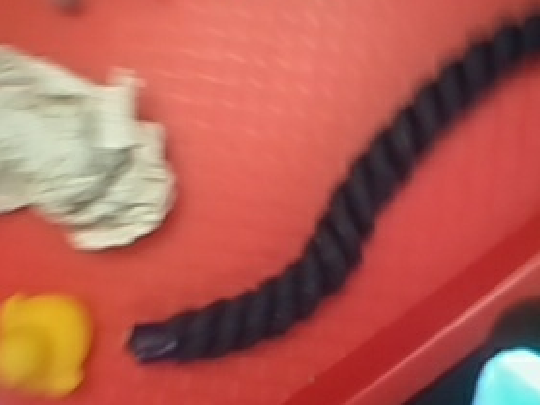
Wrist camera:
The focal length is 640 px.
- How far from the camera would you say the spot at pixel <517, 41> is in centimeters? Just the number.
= 22.1
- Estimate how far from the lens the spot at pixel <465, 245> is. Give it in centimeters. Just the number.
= 22.5
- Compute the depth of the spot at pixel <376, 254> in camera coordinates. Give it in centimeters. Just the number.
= 22.7
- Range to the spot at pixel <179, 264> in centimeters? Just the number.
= 23.5
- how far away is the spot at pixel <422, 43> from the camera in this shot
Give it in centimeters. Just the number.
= 23.1
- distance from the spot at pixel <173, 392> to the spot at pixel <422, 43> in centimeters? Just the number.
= 15.5
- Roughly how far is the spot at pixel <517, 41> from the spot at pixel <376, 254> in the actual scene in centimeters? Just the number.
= 9.0
